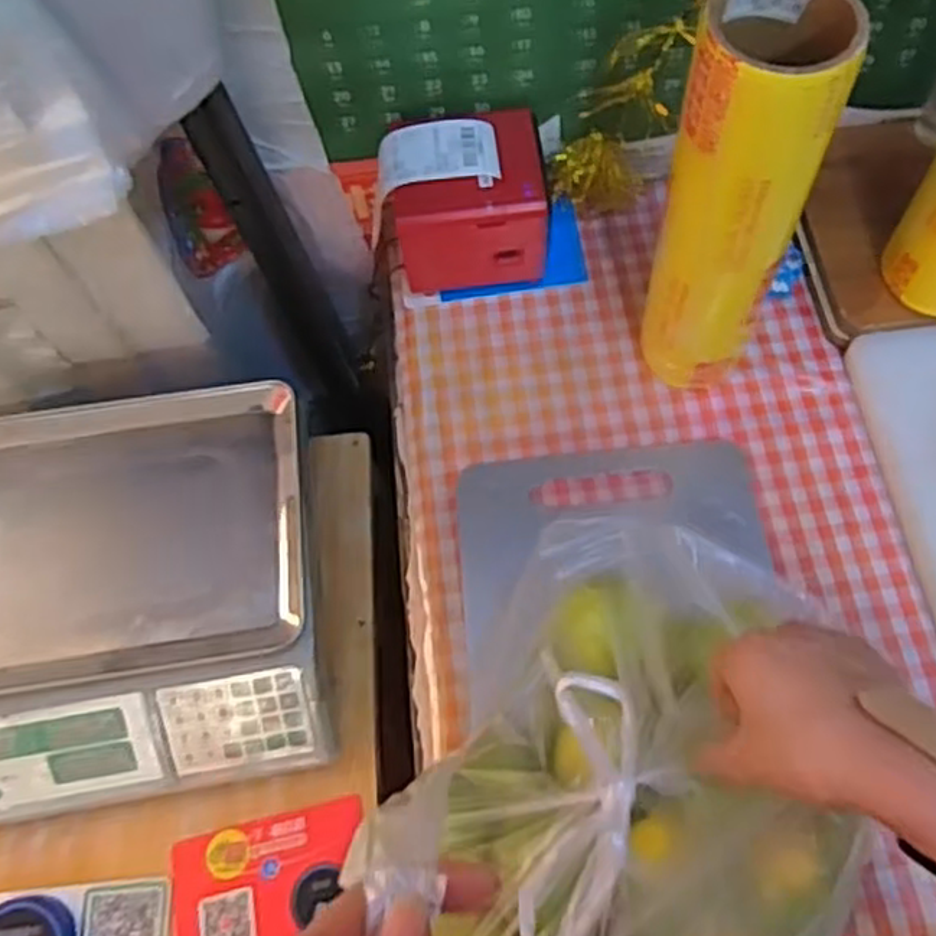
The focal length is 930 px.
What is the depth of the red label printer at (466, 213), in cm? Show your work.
Edges: (466, 120), (466, 289)
Physical size ≈ 15.1 cm
Size in the image = 289 - 120 = 169 px
Depth = focal length × physical size / size in the image = 930 × 15.1 / 169 = 83.1 cm
